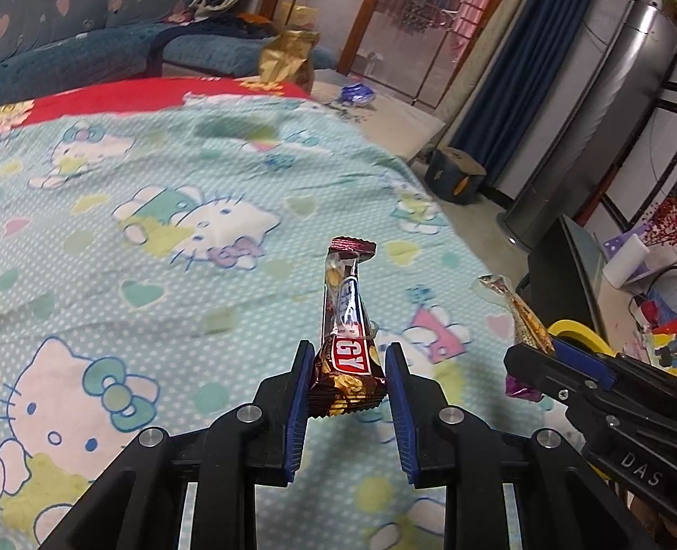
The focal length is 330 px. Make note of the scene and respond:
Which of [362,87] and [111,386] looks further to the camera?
[362,87]

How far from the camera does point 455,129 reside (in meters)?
1.82

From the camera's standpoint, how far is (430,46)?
6.000 ft

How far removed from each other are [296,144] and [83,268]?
283 mm

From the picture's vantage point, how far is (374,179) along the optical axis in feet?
1.12

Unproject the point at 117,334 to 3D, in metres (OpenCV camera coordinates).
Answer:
(-0.125, 0.034, 0.153)

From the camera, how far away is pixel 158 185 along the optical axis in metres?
0.24

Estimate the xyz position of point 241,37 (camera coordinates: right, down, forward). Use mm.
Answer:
(-597, -1410, 1514)

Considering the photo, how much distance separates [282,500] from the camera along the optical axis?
0.13 metres

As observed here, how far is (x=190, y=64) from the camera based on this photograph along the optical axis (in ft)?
4.41

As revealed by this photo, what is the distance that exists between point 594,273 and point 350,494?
110.4 centimetres

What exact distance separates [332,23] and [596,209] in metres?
2.25

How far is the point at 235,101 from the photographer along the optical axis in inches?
16.67

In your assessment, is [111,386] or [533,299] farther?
[533,299]

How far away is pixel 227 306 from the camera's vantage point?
7.85 inches

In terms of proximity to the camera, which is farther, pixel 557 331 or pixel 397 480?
pixel 557 331

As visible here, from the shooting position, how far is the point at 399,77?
2.06m

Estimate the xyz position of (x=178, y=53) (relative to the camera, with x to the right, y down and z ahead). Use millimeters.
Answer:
(-899, -1213, 1339)

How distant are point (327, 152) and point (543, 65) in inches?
74.28

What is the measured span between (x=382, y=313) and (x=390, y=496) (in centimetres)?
13.1

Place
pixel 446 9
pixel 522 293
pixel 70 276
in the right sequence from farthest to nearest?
pixel 446 9 > pixel 522 293 > pixel 70 276

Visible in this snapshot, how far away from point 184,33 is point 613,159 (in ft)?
8.56

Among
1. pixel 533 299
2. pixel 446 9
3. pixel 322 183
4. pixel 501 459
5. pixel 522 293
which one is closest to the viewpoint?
pixel 501 459
